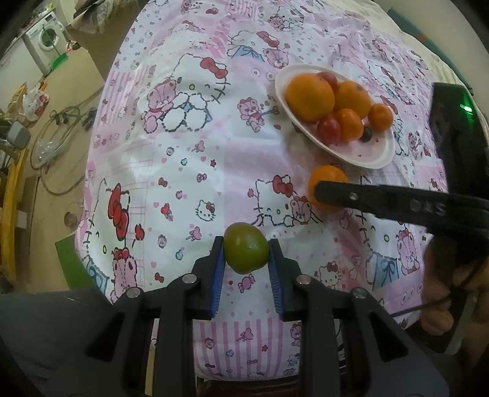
Flicking between left and right images of a stereo camera here, which would appear to jump more: the green fruit at (245,244) or the orange at (309,97)?
The green fruit
A scanner reads this picture one horizontal line at a time, beginning with the bottom line. Which of the orange at (309,97) or the green fruit at (245,244) does it reach first?
The green fruit
Suppose you tipped the photo onto its side so its top edge faced right. Which of the orange at (309,97) or the green fruit at (245,244) would sit nearer the right edge?
The orange
To move the plate at (374,154) toward the middle of the image, do I slide it left or right?
Left
